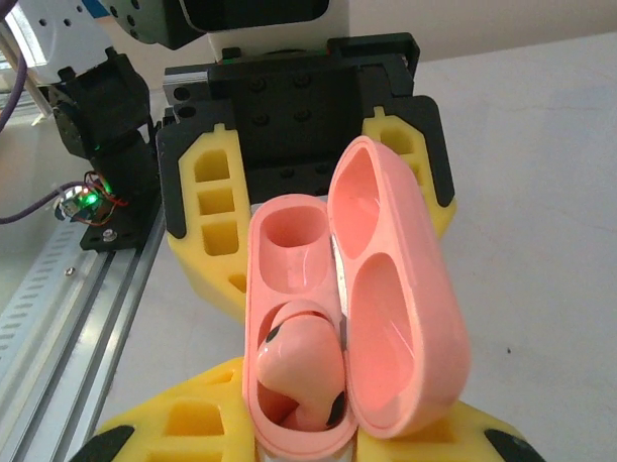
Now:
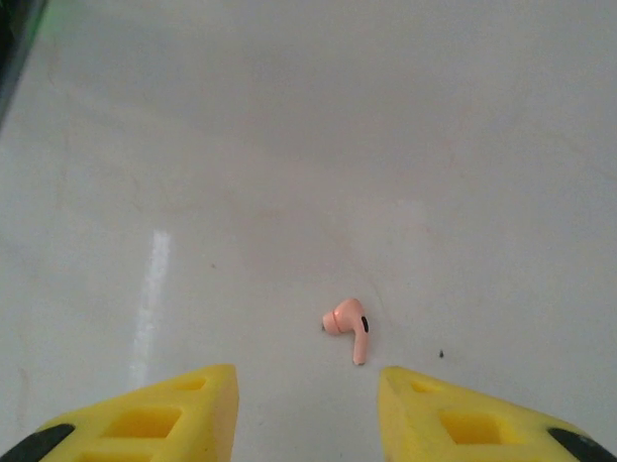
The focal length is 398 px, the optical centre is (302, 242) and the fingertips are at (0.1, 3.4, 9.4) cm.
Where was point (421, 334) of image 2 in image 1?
[494, 340]
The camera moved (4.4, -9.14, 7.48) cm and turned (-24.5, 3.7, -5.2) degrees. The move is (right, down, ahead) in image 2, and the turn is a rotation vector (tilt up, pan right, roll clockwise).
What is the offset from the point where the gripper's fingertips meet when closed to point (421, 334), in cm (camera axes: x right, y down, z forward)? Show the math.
Same point in image 1: (494, 340)
Lens distortion: small
With the camera's turn undone = (494, 340) rotated by (24.5, -3.7, 5.2) degrees = (458, 182)
Shift in y = 182 - 334 = -152 px
Pixels from centre = 182 - 242 = -60 px
Depth = (focal length * move down - pixels from centre * move ahead) / shift = (398 * (-9.14) - (-60) * 7.48) / (-152) = (-3637.72 - (-448.8)) / (-152) = -3188.92 / (-152) = 21.0 cm
Right of the camera = (x - centre x) * depth / focal length = (421 - 302) * 21.0 / 398 = 6.3 cm
Down from the camera = (y - centre y) * depth / focal length = (334 - 242) * 21.0 / 398 = 4.9 cm
From the fingertips = (right, down, depth) - fingertips = (6.3, 4.9, 21.0) - (0.1, 3.4, 9.4) = (6.2, 1.5, 11.6) cm
Is that point where the fingertips would close? no
